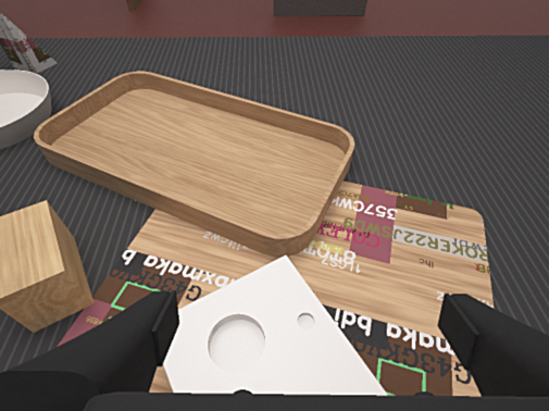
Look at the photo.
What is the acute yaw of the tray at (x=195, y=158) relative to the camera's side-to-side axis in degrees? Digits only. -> 26
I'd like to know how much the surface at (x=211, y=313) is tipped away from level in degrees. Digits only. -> 0
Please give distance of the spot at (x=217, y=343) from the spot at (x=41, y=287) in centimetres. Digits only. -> 12.7
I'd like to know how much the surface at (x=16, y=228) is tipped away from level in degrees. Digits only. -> 0
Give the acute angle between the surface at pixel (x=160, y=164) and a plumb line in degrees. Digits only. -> 90
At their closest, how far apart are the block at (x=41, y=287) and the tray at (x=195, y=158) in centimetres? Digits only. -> 6.2
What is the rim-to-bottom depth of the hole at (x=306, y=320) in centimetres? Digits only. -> 0.5
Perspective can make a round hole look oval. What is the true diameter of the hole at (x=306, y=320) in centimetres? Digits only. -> 1.2
